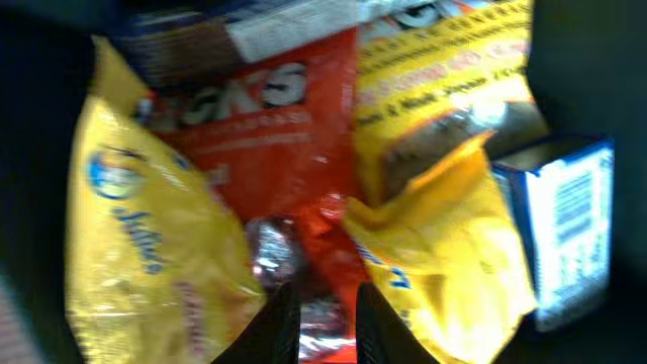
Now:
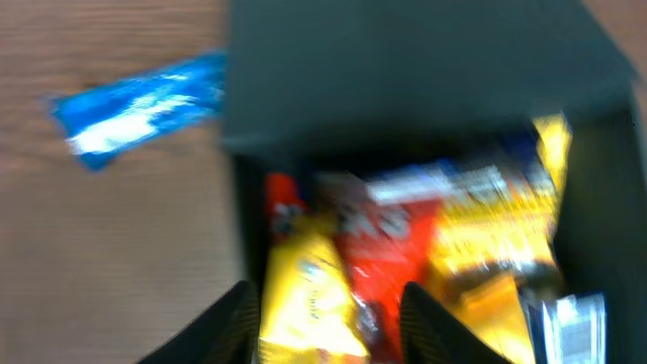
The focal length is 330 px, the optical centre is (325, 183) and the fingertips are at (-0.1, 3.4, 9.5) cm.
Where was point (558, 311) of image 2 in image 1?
[547, 169]
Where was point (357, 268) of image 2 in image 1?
[235, 168]
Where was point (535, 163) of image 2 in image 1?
out of view
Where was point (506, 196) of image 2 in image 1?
[449, 9]
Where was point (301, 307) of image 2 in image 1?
[124, 248]
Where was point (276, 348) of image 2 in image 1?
[102, 322]
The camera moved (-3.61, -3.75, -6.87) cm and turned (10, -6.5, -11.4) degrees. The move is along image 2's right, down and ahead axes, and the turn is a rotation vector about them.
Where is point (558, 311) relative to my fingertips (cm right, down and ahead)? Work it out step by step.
Same point in image 1: (547, 169)
Lens distortion: small
With the camera's turn undone = (547, 169) rotated by (-10, 6.5, 11.4) degrees = (604, 281)
Shift in x = 604 - 558 = 46 px
Pixels from centre = 604 - 325 = 279 px
Depth = (focal length * move right - pixels from centre * move ahead) / shift = (330 * (-3.61) - 279 * (-6.87)) / 46 = (-1191.3 - (-1916.73)) / 46 = 725.43 / 46 = 15.8 cm
Right of the camera ≈ 11.3 cm
Down from the camera ≈ 6.3 cm
From the fingertips = (right, down, depth) - fingertips = (11.3, 6.3, 15.8) - (-0.1, 3.4, 9.5) = (11.4, 2.9, 6.3) cm
Would the fingertips close on that exact spot? no
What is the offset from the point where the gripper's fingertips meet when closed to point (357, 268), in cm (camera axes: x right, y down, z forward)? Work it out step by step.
Same point in image 1: (235, 168)
Lens distortion: small
With the camera's turn undone = (235, 168) rotated by (-10, 6.5, 11.4) degrees = (273, 212)
Shift in x = 273 - 357 = -84 px
Pixels from centre = 273 - 325 = -52 px
Depth = (focal length * move right - pixels from centre * move ahead) / shift = (330 * (-3.61) - (-52) * (-6.87)) / (-84) = (-1191.3 - 357.24) / (-84) = -1548.54 / (-84) = 18.4 cm
Right of the camera = (x - centre x) * depth / focal length = (357 - 325) * 18.4 / 330 = 1.8 cm
Down from the camera = (y - centre y) * depth / focal length = (268 - 183) * 18.4 / 330 = 4.7 cm
From the fingertips = (right, down, depth) - fingertips = (1.8, 4.7, 18.4) - (-0.1, 3.4, 9.5) = (1.9, 1.3, 8.9) cm
Would the fingertips close on that exact spot? no
